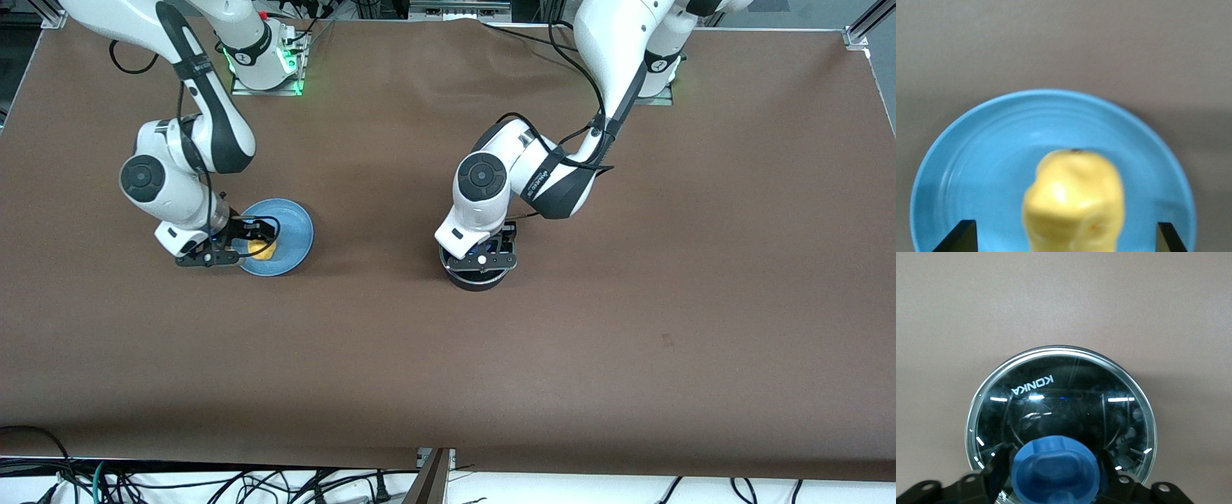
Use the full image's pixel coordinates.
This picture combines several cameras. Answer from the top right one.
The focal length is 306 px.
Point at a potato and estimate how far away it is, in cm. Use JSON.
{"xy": [1073, 214], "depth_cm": 17.4}
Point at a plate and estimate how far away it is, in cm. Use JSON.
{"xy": [970, 164], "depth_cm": 22.0}
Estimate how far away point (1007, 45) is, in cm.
21.1
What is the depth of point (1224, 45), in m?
0.207
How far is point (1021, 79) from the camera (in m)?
0.215
